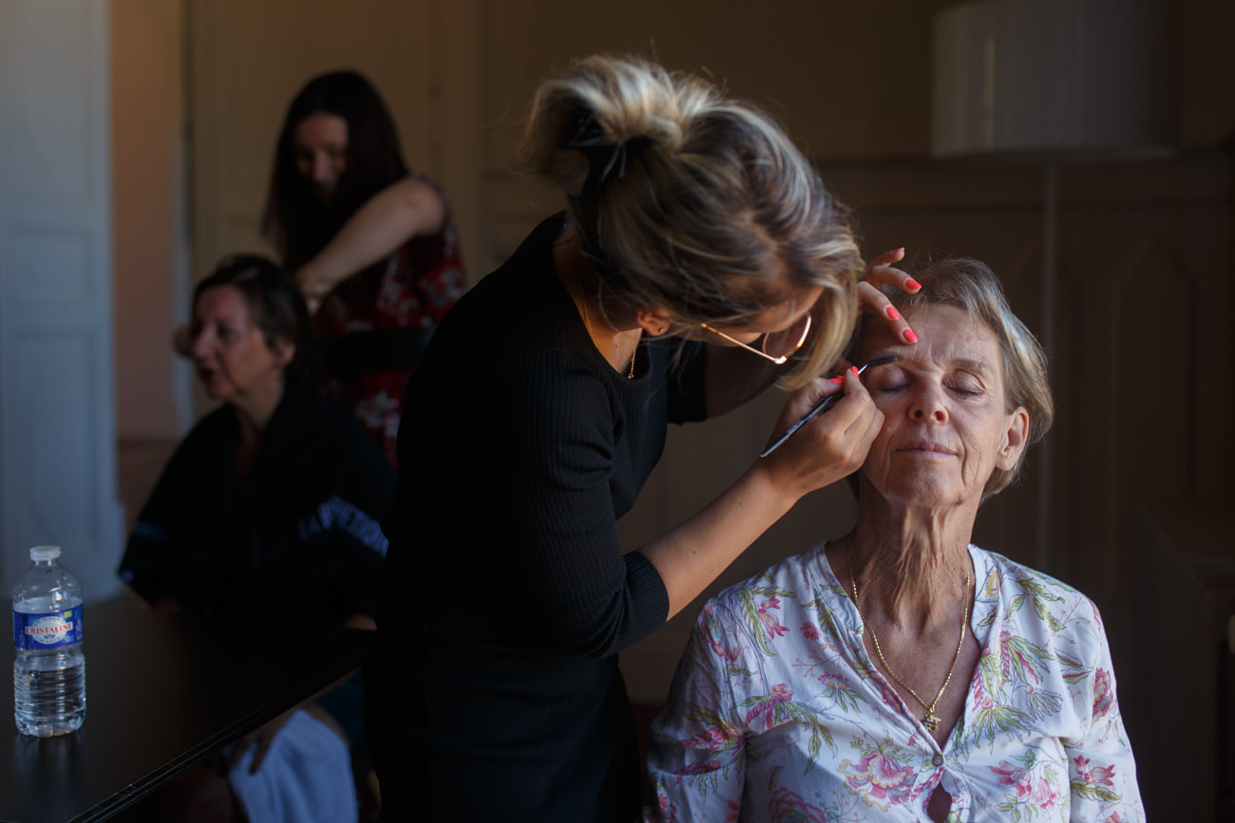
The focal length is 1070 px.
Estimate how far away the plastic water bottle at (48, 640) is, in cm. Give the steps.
Edge pixels: (47, 545), (49, 737)
Actual size ≈ 22.4 cm
Size in pixels = √((49 - 47)² + (737 - 545)²) = 192 px
Depth = focal length × actual size / size in pixels = 1070 × 22.4 / 192 = 124.8 cm
